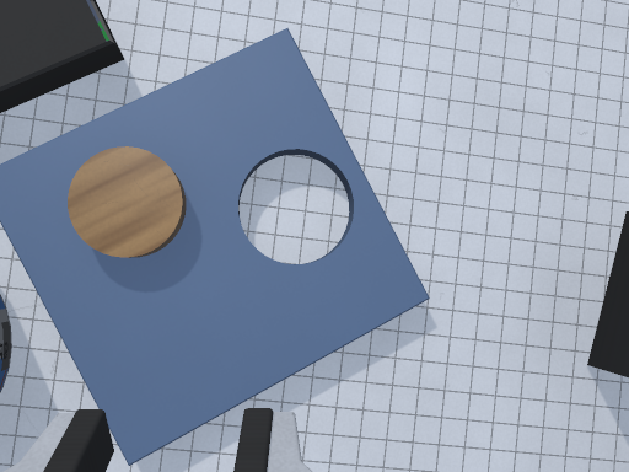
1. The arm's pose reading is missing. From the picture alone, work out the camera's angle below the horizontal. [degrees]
83
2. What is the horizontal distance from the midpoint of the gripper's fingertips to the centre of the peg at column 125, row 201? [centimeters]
6
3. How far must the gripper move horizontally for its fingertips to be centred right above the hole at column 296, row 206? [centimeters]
6
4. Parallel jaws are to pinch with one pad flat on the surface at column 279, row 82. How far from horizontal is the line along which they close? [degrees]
90
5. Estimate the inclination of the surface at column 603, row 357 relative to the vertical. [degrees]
0
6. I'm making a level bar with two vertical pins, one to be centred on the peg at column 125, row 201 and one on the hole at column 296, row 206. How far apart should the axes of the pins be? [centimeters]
5
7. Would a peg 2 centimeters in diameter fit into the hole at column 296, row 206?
Yes
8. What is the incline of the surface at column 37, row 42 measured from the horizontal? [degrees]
0
